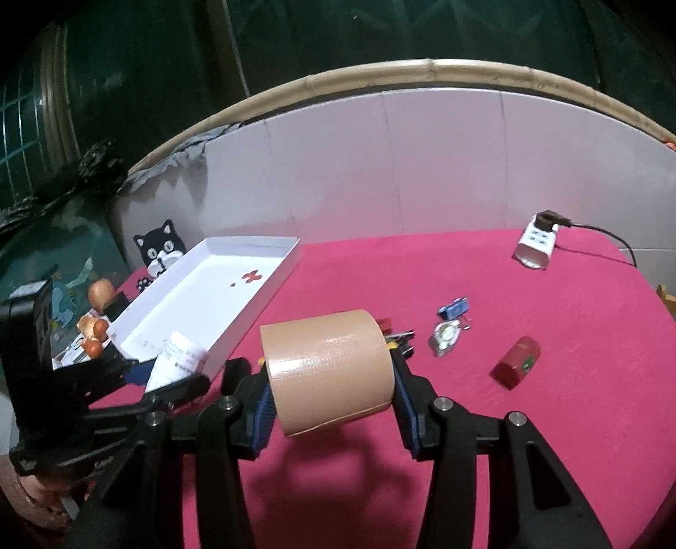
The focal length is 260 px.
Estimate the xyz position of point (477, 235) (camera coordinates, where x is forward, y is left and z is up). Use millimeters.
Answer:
(391, -243, 85)

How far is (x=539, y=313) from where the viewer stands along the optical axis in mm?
228

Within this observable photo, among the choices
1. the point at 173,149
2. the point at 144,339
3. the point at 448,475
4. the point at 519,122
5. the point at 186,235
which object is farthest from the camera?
the point at 186,235

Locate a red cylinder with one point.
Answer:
[516, 367]

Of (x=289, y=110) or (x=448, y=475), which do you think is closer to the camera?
(x=448, y=475)

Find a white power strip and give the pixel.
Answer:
[535, 245]

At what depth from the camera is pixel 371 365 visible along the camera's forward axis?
0.095 m

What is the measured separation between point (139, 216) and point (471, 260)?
762 mm

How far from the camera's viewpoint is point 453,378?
0.207 metres

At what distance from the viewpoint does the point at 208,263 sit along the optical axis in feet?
1.661

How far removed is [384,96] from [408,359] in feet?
1.192

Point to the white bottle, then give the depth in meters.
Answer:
(180,359), 0.151 meters

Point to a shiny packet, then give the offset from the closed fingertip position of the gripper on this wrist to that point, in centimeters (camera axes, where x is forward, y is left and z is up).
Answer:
(444, 338), offset (10.3, -10.5, -1.5)

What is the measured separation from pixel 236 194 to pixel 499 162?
1.565ft

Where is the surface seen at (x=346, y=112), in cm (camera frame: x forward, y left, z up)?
(33.5, -1.7, 26.6)

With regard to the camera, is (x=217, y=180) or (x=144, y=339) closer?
(x=144, y=339)

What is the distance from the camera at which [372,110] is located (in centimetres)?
32.6

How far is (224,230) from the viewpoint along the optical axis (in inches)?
20.19

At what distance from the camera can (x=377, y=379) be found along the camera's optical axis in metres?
0.095

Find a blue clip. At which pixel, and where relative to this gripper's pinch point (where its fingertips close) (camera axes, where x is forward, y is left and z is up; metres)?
(453, 308), offset (0.132, -0.128, 0.011)

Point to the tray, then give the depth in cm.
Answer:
(203, 300), 40.2 cm

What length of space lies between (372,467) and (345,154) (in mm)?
411

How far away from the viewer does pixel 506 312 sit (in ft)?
0.810
